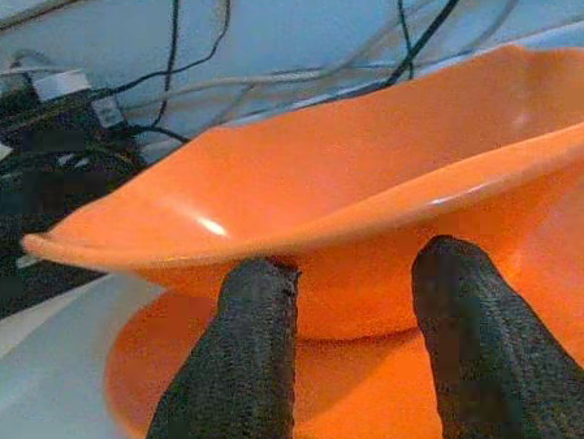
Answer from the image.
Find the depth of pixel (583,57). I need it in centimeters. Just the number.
18.4
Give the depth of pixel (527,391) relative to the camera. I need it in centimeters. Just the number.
5.9
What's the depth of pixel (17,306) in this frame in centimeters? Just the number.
33.3
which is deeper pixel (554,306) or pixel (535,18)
pixel (535,18)
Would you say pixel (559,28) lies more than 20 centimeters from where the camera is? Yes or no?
Yes.
